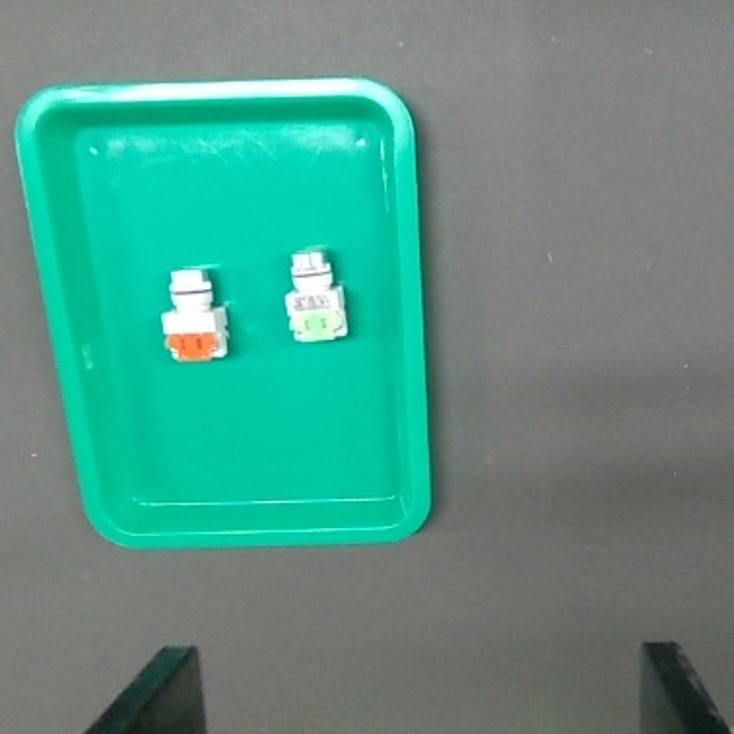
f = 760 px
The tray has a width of 26 cm.
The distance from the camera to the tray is 58 cm.
